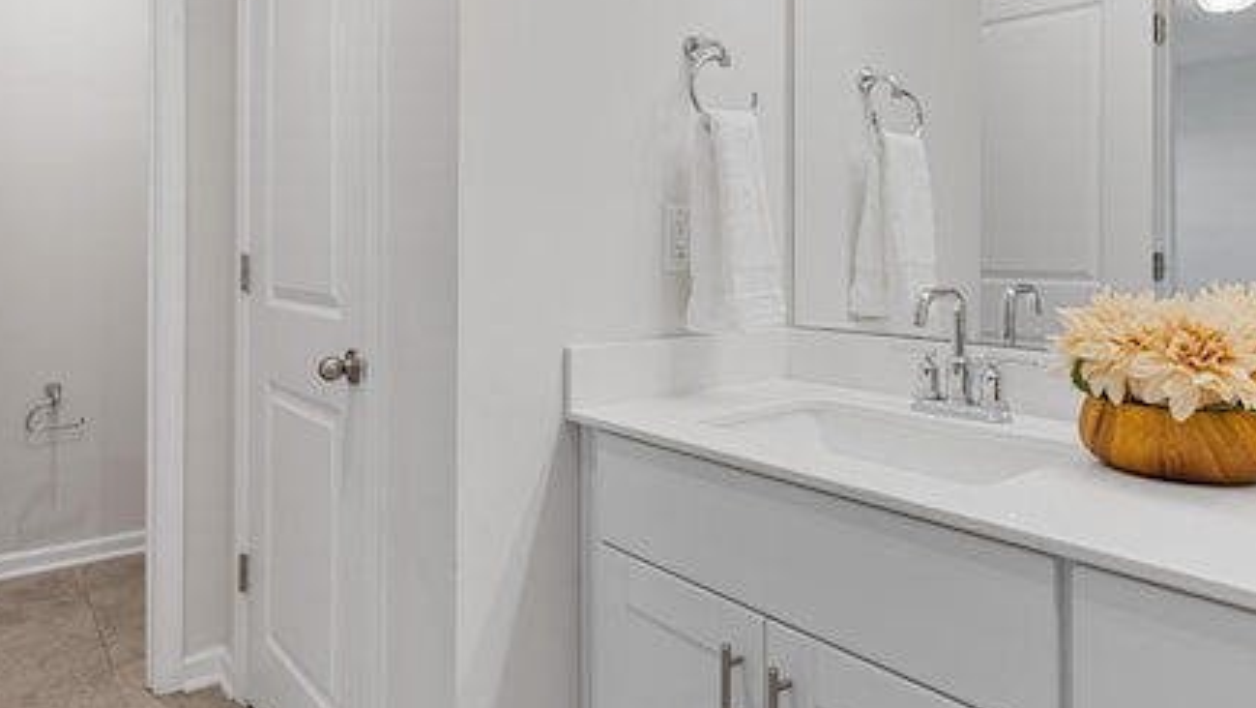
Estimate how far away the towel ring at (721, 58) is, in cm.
159.6
